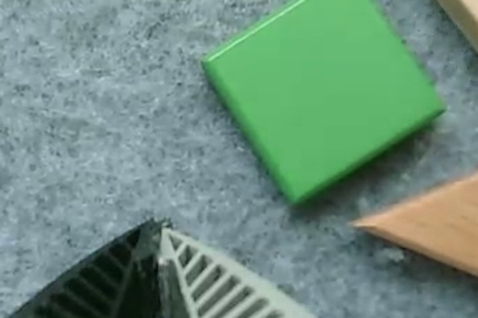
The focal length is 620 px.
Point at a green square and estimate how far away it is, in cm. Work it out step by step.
Pixel: (323, 84)
Edge pixels: (244, 135), (397, 37)
Size in the image = sqrt((397 - 244)^2 + (135 - 37)^2) = 182 px
Actual size: about 3.5 cm
Distance from the camera = focal length * actual size / size in the image = 620 * 3.5 / 182 = 11.9 cm
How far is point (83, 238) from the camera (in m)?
0.135
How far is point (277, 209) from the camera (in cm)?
13.1
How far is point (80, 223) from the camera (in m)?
0.135
